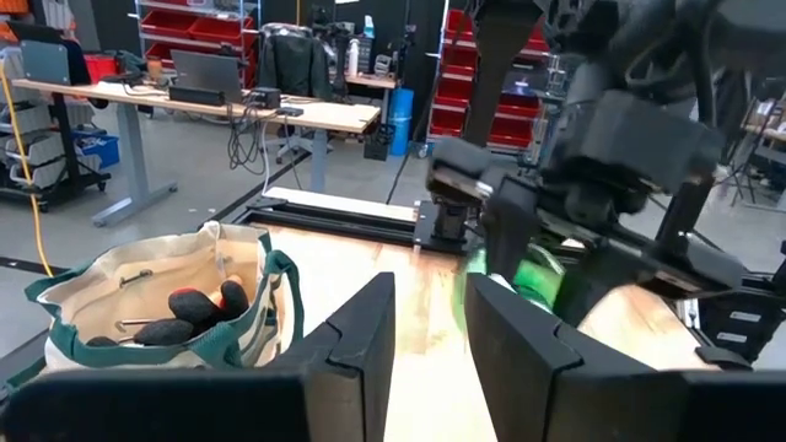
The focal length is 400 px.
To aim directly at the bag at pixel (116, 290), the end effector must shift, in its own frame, down.
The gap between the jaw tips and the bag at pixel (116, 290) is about 0.336 metres.
